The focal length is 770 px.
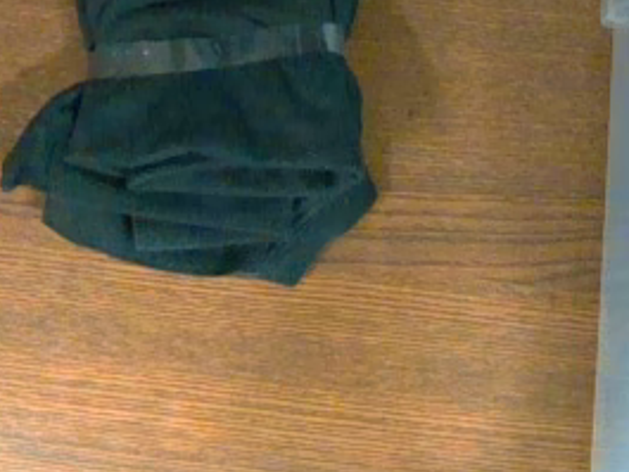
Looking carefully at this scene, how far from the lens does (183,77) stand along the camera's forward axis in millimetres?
290

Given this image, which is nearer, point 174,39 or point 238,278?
point 174,39

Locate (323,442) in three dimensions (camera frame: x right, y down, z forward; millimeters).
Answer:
(4, 84, 319)

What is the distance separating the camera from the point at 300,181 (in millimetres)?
285

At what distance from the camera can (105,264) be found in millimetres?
323

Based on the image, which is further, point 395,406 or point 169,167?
point 395,406

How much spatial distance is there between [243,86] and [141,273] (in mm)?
92

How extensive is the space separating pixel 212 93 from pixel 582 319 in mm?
178

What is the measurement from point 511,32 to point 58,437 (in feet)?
0.841

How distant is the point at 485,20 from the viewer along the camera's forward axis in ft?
1.089

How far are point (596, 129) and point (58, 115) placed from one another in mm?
224

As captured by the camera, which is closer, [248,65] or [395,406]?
[248,65]

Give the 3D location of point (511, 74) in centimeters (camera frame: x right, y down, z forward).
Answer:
(8.5, -7.0, 33.0)

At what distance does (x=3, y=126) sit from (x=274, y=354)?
15.1 cm

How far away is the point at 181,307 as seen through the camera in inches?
12.67

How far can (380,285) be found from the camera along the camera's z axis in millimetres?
323

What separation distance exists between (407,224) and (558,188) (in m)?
0.067

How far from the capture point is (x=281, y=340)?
1.054 ft

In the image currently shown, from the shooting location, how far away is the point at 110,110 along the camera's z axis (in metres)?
0.293

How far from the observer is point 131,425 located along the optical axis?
1.044 feet

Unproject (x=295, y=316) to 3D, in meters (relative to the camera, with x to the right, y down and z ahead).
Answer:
(-0.008, 0.033, 0.322)
